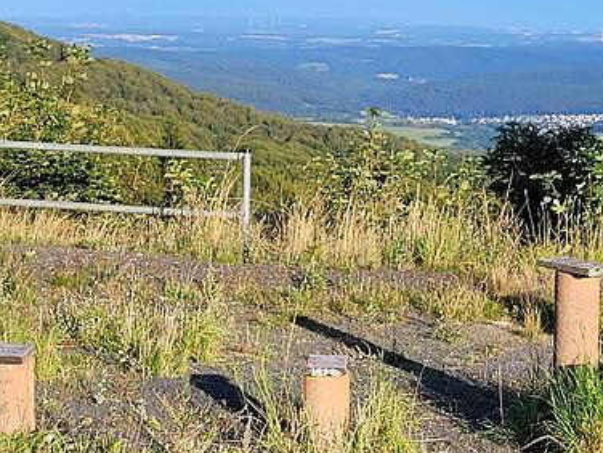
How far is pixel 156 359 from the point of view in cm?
699

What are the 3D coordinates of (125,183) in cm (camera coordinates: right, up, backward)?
(-242, 58, -1835)

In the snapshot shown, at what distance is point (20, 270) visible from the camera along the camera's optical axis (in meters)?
9.86

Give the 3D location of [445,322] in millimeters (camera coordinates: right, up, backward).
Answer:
(947, -630, -8631)

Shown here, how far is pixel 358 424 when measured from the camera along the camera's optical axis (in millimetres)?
5563

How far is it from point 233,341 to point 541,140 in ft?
29.2

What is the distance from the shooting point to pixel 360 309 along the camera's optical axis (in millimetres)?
8941

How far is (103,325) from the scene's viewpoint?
7607mm

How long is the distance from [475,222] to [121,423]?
6372mm

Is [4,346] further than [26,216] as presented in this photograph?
No

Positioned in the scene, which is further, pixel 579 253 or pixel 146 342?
pixel 579 253

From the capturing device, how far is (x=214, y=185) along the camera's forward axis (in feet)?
42.9

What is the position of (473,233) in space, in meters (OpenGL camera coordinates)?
(1.51, -0.06, -11.44)

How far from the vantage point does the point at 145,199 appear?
18107 mm

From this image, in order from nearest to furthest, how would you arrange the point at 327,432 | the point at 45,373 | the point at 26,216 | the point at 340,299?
1. the point at 327,432
2. the point at 45,373
3. the point at 340,299
4. the point at 26,216

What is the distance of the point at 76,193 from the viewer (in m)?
16.0

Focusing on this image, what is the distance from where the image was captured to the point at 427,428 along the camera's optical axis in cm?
605

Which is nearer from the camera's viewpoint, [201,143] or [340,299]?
[340,299]

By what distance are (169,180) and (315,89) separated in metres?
57.7

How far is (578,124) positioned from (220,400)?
34.2 feet

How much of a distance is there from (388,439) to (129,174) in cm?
1368

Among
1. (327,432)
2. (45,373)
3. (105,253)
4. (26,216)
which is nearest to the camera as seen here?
(327,432)

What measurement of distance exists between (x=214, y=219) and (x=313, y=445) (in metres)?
6.84
